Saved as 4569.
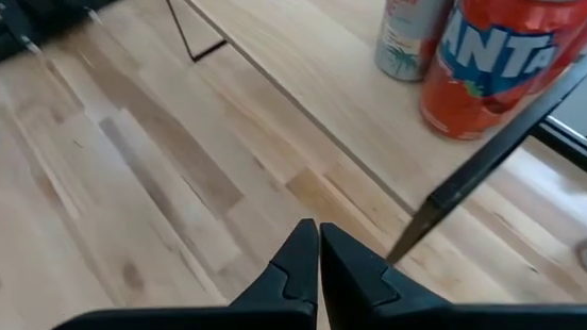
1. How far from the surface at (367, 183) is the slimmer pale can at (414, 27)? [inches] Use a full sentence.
The direct distance between the slimmer pale can at (414, 27) and the surface at (367, 183) works out to 8.1 inches.
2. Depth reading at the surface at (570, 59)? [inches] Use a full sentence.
The distance from the camera to the surface at (570, 59) is 9.5 inches.
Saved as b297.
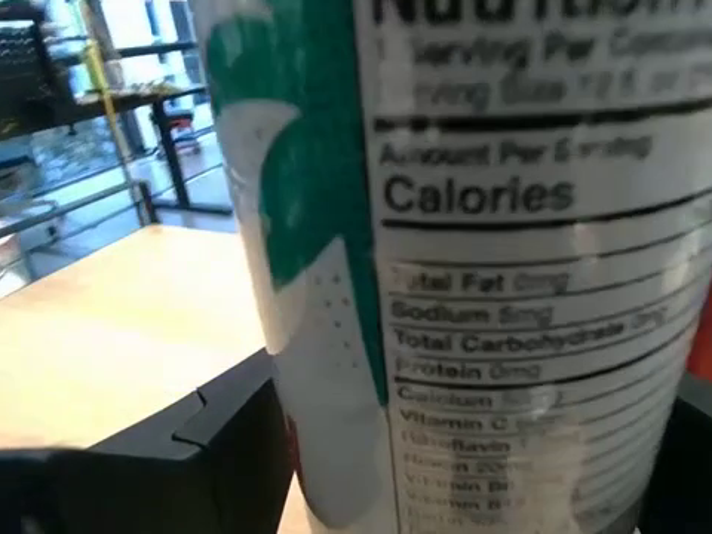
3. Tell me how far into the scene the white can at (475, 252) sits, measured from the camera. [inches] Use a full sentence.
The estimated depth of the white can at (475, 252) from the camera is 1.8 inches.
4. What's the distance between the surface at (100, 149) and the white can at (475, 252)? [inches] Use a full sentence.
As the crow flies, the surface at (100, 149) to the white can at (475, 252) is 154.3 inches.
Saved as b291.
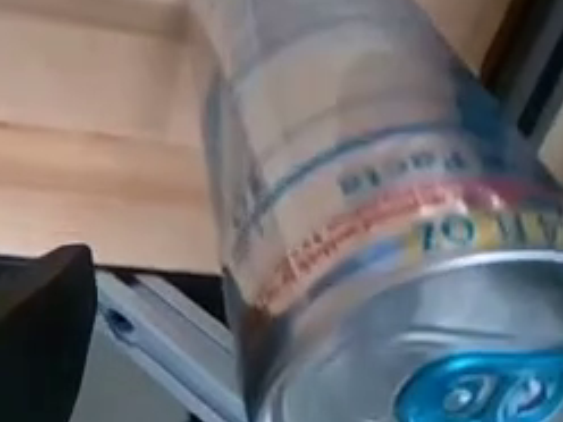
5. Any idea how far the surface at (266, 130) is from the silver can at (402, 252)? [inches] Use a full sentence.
The distance from the surface at (266, 130) to the silver can at (402, 252) is 1.4 inches.
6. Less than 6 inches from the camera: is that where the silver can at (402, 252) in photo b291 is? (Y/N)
Y
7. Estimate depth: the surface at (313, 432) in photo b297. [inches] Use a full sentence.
The camera is separated from the surface at (313, 432) in photo b297 by 2.6 inches.
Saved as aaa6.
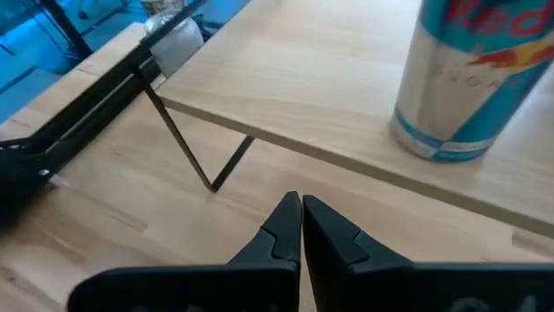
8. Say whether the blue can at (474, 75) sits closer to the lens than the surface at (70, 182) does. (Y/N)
Y
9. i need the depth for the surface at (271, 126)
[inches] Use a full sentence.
The camera depth at the surface at (271, 126) is 7.2 inches.
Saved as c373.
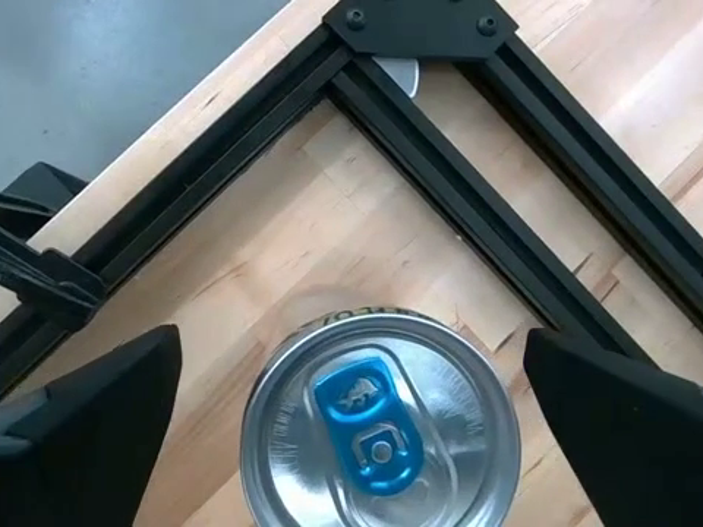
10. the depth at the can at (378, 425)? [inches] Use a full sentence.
The camera depth at the can at (378, 425) is 3.6 inches.
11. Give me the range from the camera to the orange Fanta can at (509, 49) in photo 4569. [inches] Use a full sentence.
From the look of it, the orange Fanta can at (509, 49) in photo 4569 is 7.2 inches from the camera.
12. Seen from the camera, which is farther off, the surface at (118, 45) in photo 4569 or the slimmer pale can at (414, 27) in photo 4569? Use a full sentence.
Seen from the camera, of the surface at (118, 45) in photo 4569 and the slimmer pale can at (414, 27) in photo 4569 the further one is the surface at (118, 45) in photo 4569.
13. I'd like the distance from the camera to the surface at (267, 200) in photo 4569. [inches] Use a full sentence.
In camera coordinates, the surface at (267, 200) in photo 4569 has a depth of 16.2 inches.
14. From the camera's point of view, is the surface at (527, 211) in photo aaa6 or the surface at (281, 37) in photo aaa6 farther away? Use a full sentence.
Between the surface at (281, 37) in photo aaa6 and the surface at (527, 211) in photo aaa6, the object deeper in the scene is the surface at (281, 37) in photo aaa6.
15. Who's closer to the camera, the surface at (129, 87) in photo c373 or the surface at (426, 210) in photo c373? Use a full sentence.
Depth-wise, of the surface at (129, 87) in photo c373 and the surface at (426, 210) in photo c373, the nearer is the surface at (426, 210) in photo c373.
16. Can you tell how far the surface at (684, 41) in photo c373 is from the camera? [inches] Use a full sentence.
From the lens, the surface at (684, 41) in photo c373 is about 9.4 inches away.
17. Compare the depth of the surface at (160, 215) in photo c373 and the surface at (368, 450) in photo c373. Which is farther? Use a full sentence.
Between the surface at (368, 450) in photo c373 and the surface at (160, 215) in photo c373, the one that lies farther from the camera is the surface at (160, 215) in photo c373.
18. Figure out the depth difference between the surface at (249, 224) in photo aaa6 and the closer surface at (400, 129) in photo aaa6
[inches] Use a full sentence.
The difference in camera distance, the surface at (249, 224) in photo aaa6 minus the surface at (400, 129) in photo aaa6, is 5.8 inches.
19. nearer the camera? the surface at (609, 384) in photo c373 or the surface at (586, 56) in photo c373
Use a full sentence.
Of the two, the surface at (609, 384) in photo c373 and the surface at (586, 56) in photo c373, the one nearest the camera is the surface at (609, 384) in photo c373.
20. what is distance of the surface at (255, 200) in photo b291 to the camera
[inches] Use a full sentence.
The distance between the lens and the surface at (255, 200) in photo b291 is 4.3 inches.
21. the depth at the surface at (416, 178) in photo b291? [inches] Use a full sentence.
In camera coordinates, the surface at (416, 178) in photo b291 has a depth of 3.8 inches.
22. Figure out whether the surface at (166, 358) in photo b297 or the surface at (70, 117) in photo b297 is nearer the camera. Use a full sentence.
The nearer to the camera, of the surface at (70, 117) in photo b297 and the surface at (166, 358) in photo b297, is the surface at (166, 358) in photo b297.
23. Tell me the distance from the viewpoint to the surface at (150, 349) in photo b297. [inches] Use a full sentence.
The distance between the lens and the surface at (150, 349) in photo b297 is 8.9 inches.
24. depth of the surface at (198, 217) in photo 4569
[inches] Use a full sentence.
The camera is separated from the surface at (198, 217) in photo 4569 by 16.0 inches.
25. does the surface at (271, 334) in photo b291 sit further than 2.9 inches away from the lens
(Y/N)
Y
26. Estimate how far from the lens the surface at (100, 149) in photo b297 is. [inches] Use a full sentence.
The surface at (100, 149) in photo b297 lies at roughly 136.4 inches from the camera.
